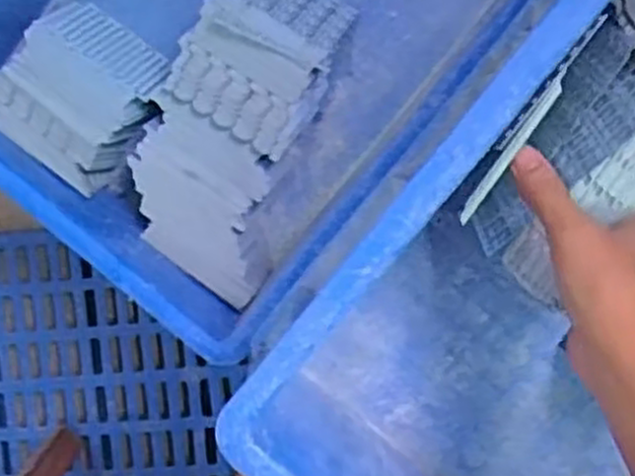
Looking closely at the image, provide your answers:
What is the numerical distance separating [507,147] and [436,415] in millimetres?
216

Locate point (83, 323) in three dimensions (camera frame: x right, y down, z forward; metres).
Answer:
(-0.261, 0.096, 0.869)

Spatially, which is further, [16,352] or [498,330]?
[16,352]

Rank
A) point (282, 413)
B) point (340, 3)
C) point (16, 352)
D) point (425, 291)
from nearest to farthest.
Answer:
point (282, 413) < point (425, 291) < point (340, 3) < point (16, 352)

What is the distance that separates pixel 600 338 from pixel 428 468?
21.6cm

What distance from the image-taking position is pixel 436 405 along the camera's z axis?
559mm

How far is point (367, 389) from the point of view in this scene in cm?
56.2

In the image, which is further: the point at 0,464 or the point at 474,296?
the point at 0,464

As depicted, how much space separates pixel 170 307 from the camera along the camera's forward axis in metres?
0.57

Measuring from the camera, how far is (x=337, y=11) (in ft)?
2.23

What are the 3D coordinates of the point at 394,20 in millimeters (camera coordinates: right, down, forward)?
(68, -192, 700)

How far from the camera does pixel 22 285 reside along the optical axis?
86.4 centimetres

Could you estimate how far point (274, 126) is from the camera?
638 millimetres

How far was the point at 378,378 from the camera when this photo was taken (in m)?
0.56

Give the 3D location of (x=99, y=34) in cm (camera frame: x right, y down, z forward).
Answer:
(-18.9, -17.7, 67.1)

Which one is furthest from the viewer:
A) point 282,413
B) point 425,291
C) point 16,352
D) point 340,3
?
point 16,352

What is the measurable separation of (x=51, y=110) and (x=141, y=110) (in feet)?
0.24

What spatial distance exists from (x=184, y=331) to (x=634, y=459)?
1.015 feet

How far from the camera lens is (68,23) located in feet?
2.16

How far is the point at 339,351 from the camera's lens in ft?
1.83

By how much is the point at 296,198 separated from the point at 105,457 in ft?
1.27

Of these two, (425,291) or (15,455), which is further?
(15,455)

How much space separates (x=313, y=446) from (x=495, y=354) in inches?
7.00
